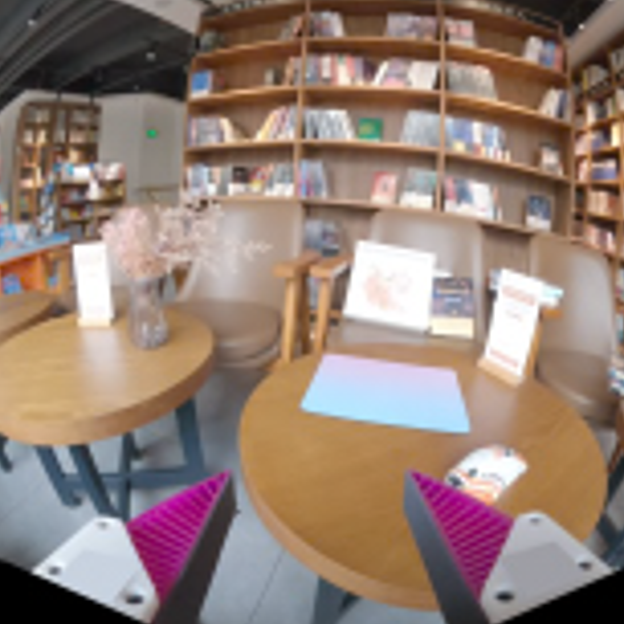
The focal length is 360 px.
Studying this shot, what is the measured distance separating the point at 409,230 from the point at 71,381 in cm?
118.8

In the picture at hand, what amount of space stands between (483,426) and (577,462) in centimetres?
17.3

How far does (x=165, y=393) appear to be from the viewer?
542mm

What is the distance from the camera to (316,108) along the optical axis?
212.2 centimetres

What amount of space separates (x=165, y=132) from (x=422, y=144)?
551.7cm

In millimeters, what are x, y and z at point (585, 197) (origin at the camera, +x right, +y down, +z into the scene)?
(3091, -1397, 3013)

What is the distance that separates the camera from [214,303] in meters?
1.336

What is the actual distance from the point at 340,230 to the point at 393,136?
2.465 ft

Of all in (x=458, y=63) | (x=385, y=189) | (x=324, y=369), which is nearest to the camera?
(x=324, y=369)

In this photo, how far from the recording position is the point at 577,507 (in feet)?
0.998

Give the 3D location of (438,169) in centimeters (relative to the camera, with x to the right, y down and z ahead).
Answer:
(73.0, -85.1, 188.8)

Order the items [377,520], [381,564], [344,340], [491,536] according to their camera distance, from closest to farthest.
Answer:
[491,536], [381,564], [377,520], [344,340]

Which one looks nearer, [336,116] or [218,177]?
[336,116]

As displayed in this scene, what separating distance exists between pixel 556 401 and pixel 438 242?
32.51 inches

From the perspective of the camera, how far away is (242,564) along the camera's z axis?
0.713 metres

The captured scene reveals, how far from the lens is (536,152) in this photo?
1.862 m

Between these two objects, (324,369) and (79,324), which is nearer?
(324,369)

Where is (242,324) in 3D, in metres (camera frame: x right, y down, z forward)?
(-0.223, 0.037, 1.138)

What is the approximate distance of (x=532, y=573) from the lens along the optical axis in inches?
2.27

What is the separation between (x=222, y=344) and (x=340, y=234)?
1621 mm

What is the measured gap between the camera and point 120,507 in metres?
0.733

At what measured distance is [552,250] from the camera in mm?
1133

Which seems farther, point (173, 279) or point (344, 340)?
point (173, 279)
